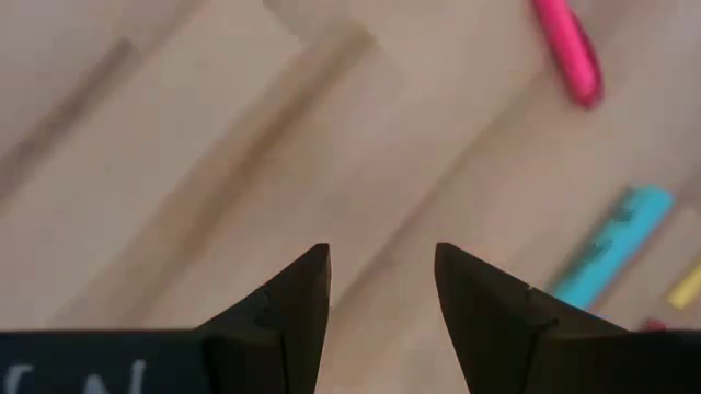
(1) In this picture, the yellow marker is left of the gripper or right?
Solution: Right.
(2) In the image seen by the wrist camera, must the arm shift upward or downward to aim at the yellow marker?
Solution: Down.
(3) What's the approach-axis offset to the yellow marker from the fingertips?
Solution: 102 millimeters.
